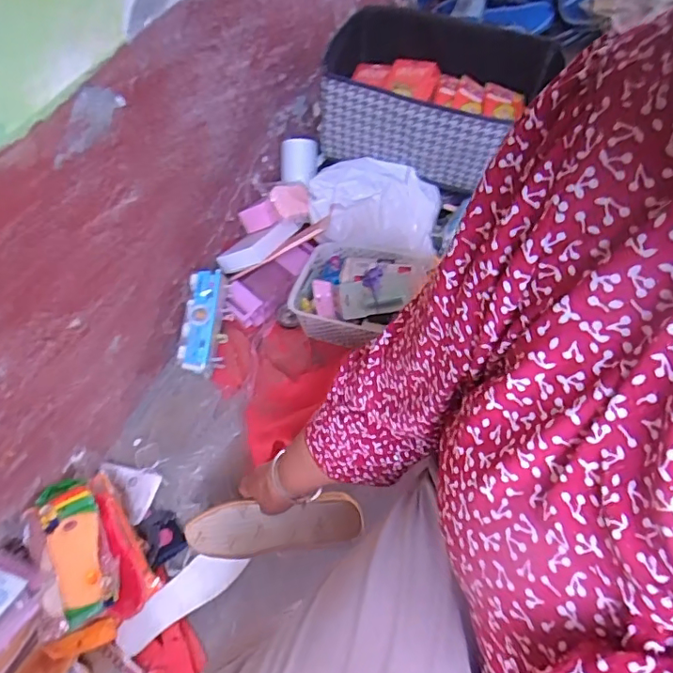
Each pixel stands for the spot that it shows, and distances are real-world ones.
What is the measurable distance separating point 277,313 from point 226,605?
0.54 meters

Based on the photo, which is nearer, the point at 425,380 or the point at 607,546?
the point at 607,546

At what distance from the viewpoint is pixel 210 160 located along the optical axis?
989 millimetres

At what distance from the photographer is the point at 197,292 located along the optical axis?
3.205ft

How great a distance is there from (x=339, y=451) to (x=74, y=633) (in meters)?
0.51

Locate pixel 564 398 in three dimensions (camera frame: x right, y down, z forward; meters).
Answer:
(0.095, 0.026, 0.225)

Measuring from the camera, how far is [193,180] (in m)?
0.96

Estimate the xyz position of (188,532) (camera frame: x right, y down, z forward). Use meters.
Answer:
(-0.193, 0.256, 0.701)

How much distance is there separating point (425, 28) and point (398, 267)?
0.60 metres

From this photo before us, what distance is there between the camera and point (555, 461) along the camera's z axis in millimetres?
227

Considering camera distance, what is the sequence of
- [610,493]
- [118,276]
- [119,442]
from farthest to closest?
[119,442], [118,276], [610,493]

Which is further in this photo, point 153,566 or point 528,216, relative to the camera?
point 153,566

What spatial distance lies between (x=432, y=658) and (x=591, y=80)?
33.5 centimetres

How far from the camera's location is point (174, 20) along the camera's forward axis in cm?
81.2

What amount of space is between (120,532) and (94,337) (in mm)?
297

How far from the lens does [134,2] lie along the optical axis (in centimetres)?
72.3

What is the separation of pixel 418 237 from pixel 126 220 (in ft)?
1.82

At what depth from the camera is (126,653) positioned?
0.73 metres

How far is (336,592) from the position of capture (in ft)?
1.25

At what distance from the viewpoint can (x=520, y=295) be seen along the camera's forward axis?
0.24 meters

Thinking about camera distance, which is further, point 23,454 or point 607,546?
point 23,454

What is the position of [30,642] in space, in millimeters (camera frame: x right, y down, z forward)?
(-409, 409, 719)

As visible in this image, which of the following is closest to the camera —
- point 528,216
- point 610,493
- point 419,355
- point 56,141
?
point 610,493
